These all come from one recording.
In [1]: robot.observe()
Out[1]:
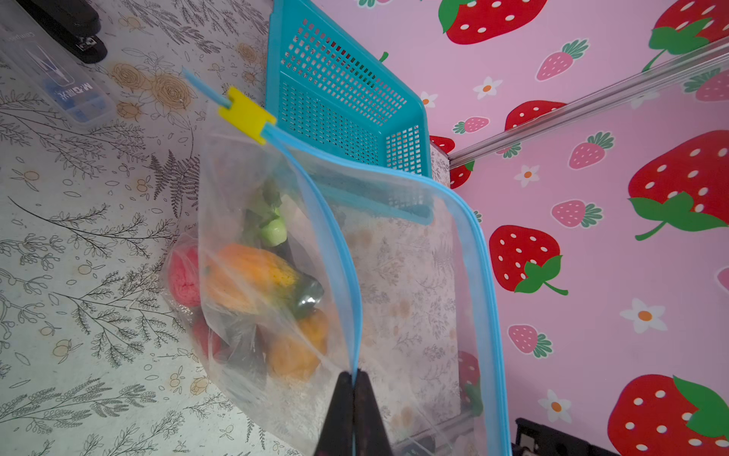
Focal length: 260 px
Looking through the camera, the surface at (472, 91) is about 64.6 cm away.
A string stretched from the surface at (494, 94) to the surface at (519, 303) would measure 51.5 cm.
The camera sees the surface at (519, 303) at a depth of 67.8 cm.
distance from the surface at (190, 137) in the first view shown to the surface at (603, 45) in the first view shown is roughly 79.5 cm
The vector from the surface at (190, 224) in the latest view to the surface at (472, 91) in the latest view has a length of 68.8 cm.
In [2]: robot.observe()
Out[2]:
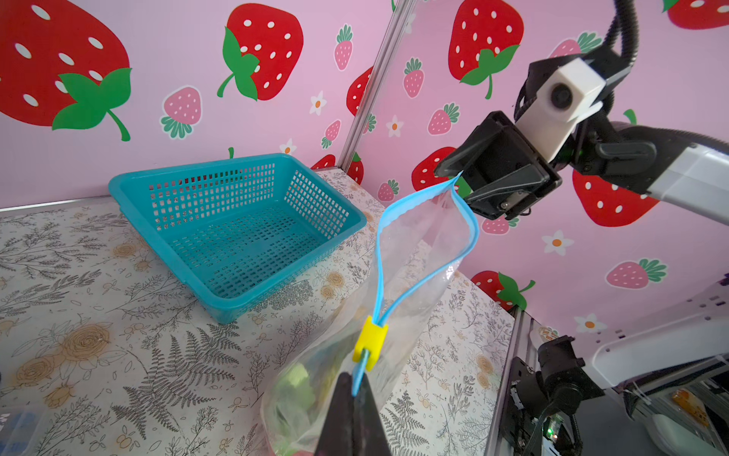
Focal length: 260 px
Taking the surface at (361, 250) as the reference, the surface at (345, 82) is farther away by 11.3 cm.
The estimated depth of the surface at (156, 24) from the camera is 39.2 cm.
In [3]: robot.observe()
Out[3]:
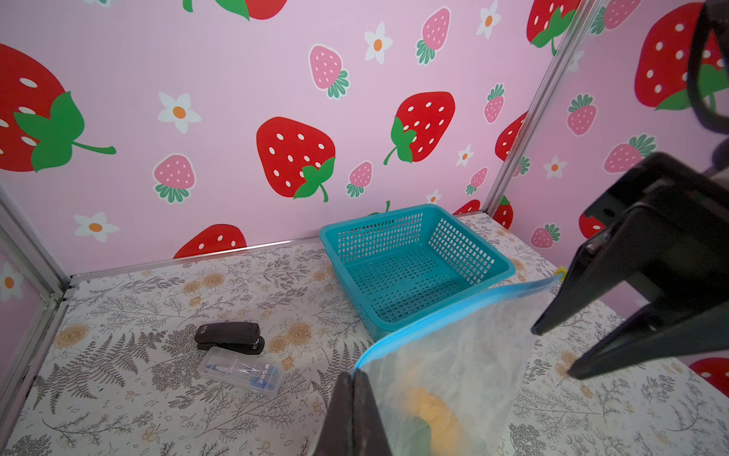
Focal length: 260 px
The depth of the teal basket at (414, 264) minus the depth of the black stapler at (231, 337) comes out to 24.0 cm.
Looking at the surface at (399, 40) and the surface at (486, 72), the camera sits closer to the surface at (399, 40).
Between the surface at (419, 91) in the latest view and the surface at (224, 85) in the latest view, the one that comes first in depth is the surface at (224, 85) in the latest view.
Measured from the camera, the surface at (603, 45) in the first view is 52.7 cm away.
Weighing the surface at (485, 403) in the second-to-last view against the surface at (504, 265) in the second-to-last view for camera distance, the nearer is the surface at (485, 403) in the second-to-last view.
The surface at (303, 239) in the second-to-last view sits 57.7 cm from the camera.
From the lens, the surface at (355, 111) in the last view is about 57.1 cm away.
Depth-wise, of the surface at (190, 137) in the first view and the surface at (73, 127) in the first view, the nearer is the surface at (73, 127) in the first view.
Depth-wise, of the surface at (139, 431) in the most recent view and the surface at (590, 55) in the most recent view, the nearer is the surface at (139, 431) in the most recent view.
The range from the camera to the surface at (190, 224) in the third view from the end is 31.7 cm.
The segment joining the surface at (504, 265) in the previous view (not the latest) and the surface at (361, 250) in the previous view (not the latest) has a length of 43.5 cm.
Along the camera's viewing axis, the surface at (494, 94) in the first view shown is 65.0 cm out.
